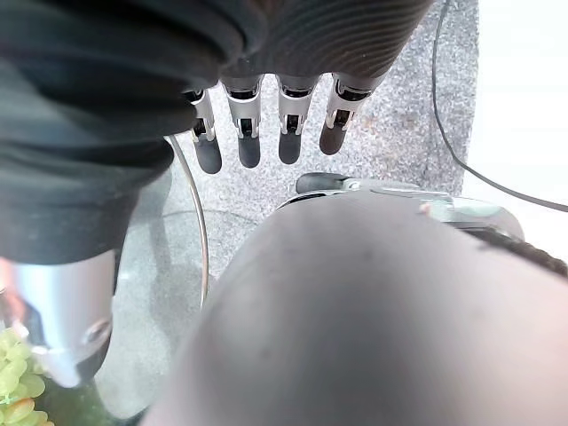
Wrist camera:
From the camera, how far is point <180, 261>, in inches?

28.3

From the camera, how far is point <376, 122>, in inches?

24.5

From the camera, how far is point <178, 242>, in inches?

28.1

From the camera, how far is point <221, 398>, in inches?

2.9

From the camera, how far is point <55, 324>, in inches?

2.5

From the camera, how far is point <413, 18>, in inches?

2.8

